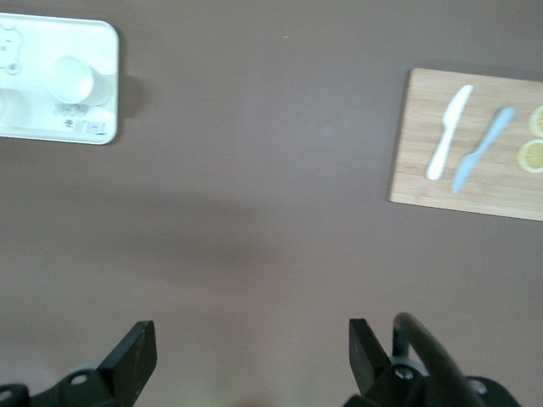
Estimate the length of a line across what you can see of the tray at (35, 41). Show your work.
True span ≈ 22.2 cm
Opposite edges: (57, 141), (60, 18)
Span in pixels = √((60 − 57)² + (141 − 18)²) = 123 px
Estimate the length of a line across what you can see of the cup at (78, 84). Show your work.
True span ≈ 10.9 cm
Opposite edges: (51, 71), (107, 99)
Span in pixels = √((107 − 51)² + (99 − 71)²) = 63 px
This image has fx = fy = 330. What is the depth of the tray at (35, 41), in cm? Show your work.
Depth = focal length × true span ÷ span in pixels = 330 × 22.2 ÷ 123 = 59.6 cm
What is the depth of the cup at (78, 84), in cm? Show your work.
Depth = focal length × true span ÷ span in pixels = 330 × 10.9 ÷ 63 = 57.1 cm
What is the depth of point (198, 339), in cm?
67.1
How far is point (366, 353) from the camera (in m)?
0.118
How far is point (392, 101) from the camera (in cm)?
58.9
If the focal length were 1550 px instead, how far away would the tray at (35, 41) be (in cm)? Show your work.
Depth = focal length × true span ÷ span in pixels = 1550 × 22.2 ÷ 123 = 279.8 cm
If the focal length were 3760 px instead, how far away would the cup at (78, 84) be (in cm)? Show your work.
Depth = focal length × true span ÷ span in pixels = 3760 × 10.9 ÷ 63 = 650.5 cm
